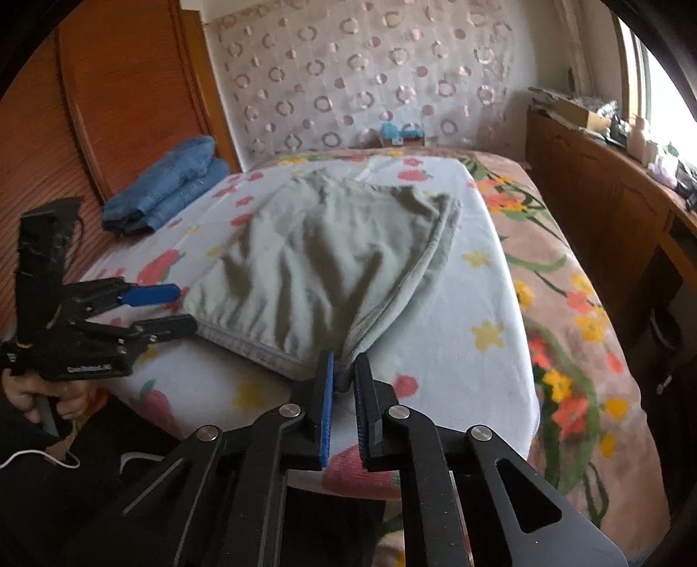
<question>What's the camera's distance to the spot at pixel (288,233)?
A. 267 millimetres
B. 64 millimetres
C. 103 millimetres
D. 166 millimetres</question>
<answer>A</answer>
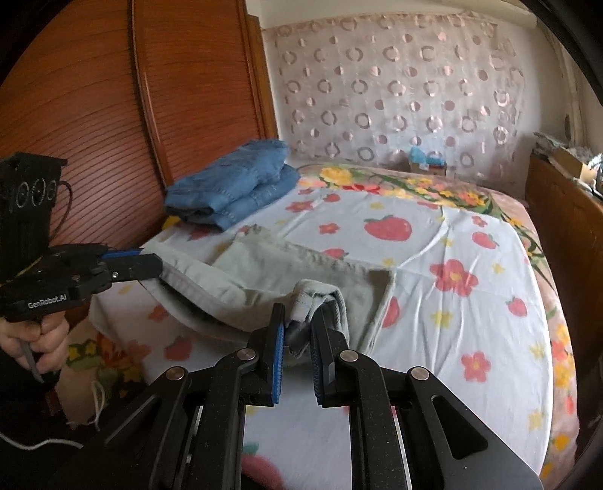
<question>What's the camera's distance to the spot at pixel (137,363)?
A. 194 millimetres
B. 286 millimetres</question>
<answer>A</answer>
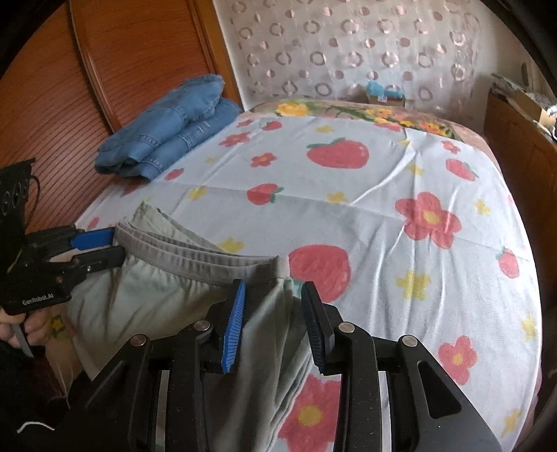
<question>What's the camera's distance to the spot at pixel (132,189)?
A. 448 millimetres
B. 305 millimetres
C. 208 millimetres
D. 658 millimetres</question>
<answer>B</answer>
